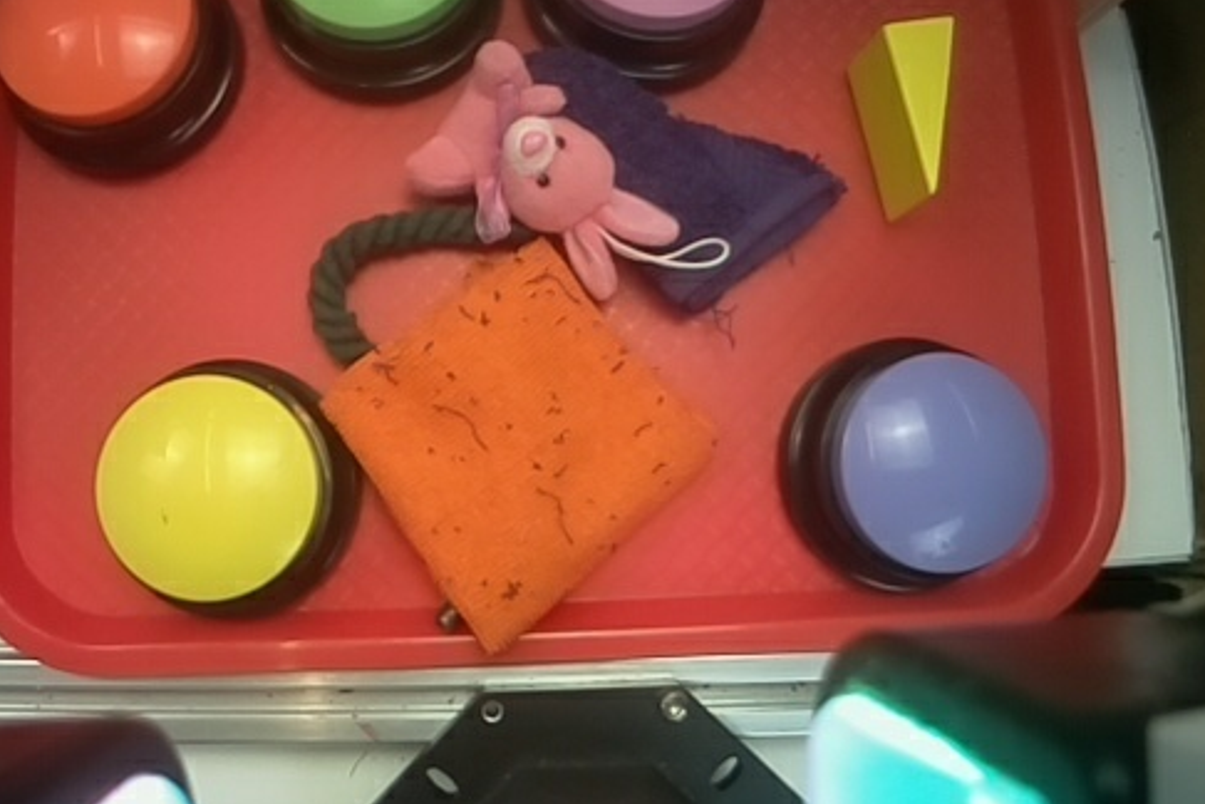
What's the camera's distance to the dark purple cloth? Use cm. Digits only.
27.2
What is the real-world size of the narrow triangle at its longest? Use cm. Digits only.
6.6
